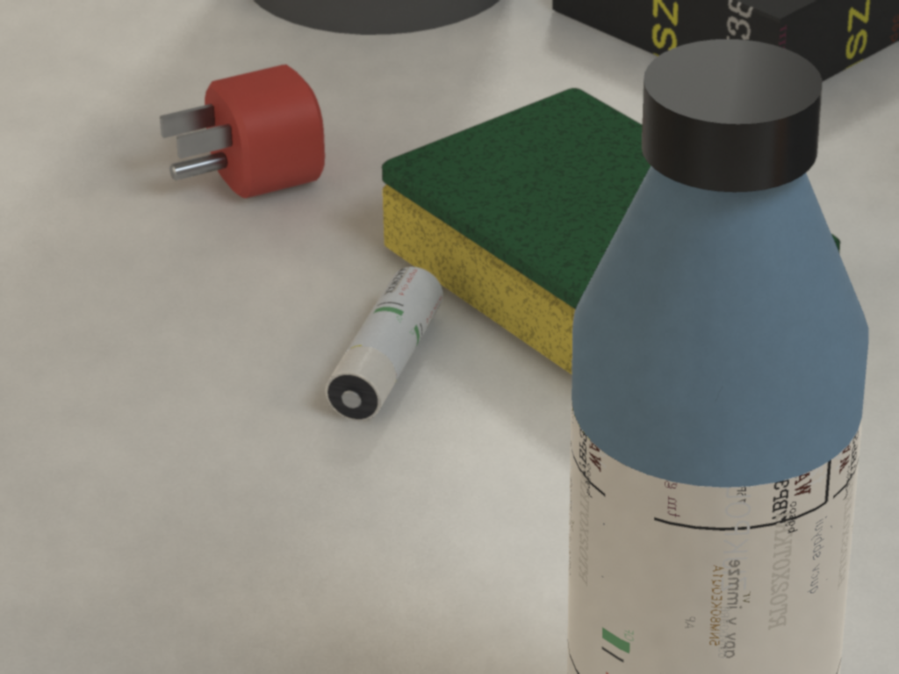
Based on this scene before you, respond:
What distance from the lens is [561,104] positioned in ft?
2.383

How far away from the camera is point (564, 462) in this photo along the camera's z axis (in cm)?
63.6

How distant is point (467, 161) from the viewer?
2.302ft

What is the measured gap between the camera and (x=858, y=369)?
46.8 cm

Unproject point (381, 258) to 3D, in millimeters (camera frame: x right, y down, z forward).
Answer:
(-18, -21, 713)

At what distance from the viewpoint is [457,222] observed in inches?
26.78

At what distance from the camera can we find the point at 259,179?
729mm

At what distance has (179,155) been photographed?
0.723m

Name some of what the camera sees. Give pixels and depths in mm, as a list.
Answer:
- charger (252,132): 721 mm
- battery (384,344): 654 mm

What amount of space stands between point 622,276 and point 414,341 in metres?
0.206

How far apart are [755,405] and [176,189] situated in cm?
32.0

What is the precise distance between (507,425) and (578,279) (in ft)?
0.130

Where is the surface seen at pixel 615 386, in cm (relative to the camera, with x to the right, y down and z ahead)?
(2.9, 0.9, 46.4)

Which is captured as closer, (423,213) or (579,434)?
(579,434)

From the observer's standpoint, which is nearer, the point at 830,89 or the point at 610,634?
the point at 610,634

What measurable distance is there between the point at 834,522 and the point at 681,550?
2.9 centimetres

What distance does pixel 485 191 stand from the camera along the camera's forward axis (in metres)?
0.688

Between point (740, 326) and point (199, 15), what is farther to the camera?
point (199, 15)
